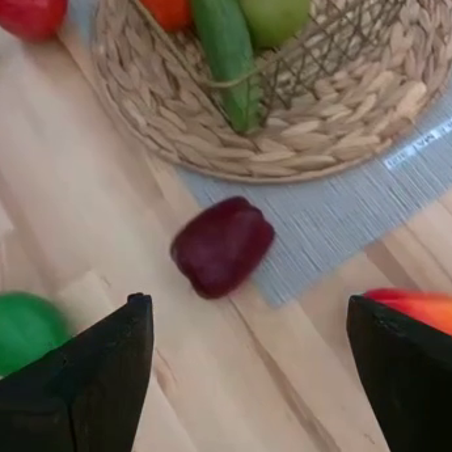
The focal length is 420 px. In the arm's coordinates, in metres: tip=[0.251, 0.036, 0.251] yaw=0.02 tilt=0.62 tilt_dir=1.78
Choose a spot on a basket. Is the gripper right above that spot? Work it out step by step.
Basket: at (326, 125)
Spot straight below the gripper: (268, 338)
Offset right in the picture ≈ 0.058 m
Offset up in the picture ≈ 0.192 m
Picture right, in the arm's axes = (cos(yaw), sin(yaw)) = (cos(0.02), sin(0.02)) = (1.000, 0.020)
Picture up, in the arm's axes = (-sin(yaw), cos(yaw)) = (-0.020, 1.000)
Move = offset right * picture right + offset up * picture up = 0.058 * (1.000, 0.020) + 0.192 * (-0.020, 1.000) = (0.054, 0.193) m
Goal = tip + move = (0.251, 0.036) + (0.054, 0.193) = (0.305, 0.229) m
Length of the move = sqrt(0.054^2 + 0.193^2) = 0.200 m
Lined up (within 0.02 m)? 0.200 >= 0.02, so no
